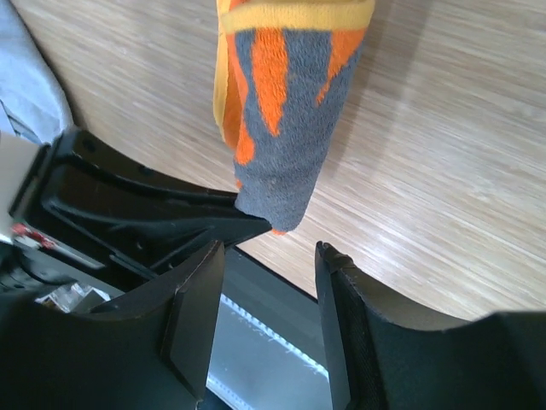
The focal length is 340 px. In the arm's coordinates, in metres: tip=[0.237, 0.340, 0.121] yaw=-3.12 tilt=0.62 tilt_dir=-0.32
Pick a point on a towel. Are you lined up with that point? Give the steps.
Towel: pixel (288, 55)
Going straight down, the gripper lands at: (361, 149)
Error right in the picture ≈ -0.011 m
Error up in the picture ≈ 0.072 m
Picture right, in the arm's axes = (cos(yaw), sin(yaw)) = (cos(-3.12), sin(-3.12)) = (-1.000, -0.022)
Picture up, in the arm's axes = (-sin(yaw), cos(yaw)) = (0.022, -1.000)
Move = error right × picture right + error up × picture up = -0.011 × (-1.000, -0.022) + 0.072 × (0.022, -1.000) = (0.013, -0.072) m
New position = tip + move = (0.237, 0.340) + (0.013, -0.072) = (0.250, 0.268) m
Length of the move = √(0.013² + (-0.072)²) = 0.073 m
Lined up (within 0.02 m)? 0.073 ≥ 0.02, so no
